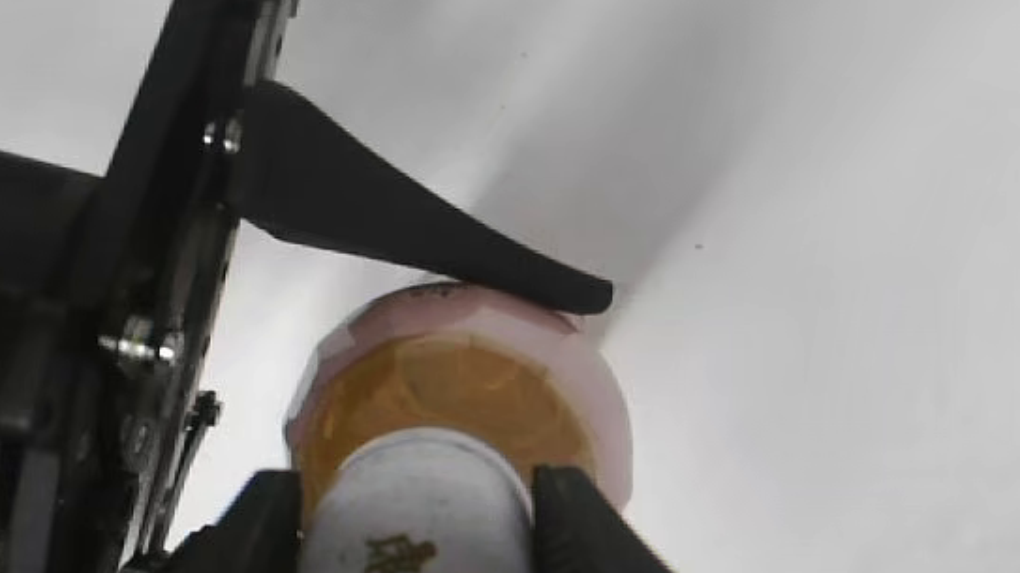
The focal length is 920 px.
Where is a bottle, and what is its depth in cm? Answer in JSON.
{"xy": [451, 387], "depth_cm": 14.8}
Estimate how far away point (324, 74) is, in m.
0.32
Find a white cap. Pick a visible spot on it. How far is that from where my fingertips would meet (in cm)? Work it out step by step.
Where the fingertips would meet: at (420, 538), depth ≈ 12.1 cm
White cap: at (417, 547), depth ≈ 10.6 cm
Forward = object depth - fingertip depth = 10.6 - 12.1 = -1.5 cm
Right of the fingertips ≈ 0.0 cm
Down from the fingertips ≈ -0.2 cm
Straight-line distance = √(forward² + right² + down²) = √((-1.5)² + 0.0² + (-0.2)²) = 1.5 cm
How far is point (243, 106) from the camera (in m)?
0.16
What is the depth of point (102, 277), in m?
0.14
